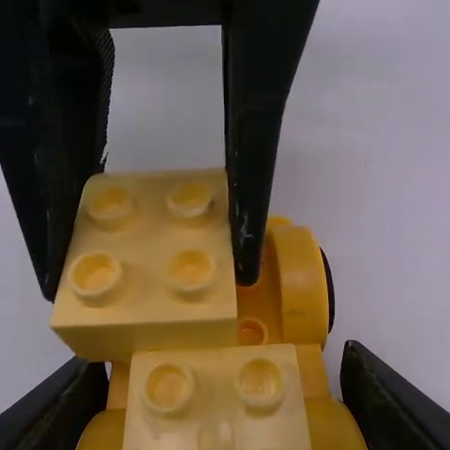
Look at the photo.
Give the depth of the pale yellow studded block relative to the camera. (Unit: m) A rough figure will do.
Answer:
0.06 m
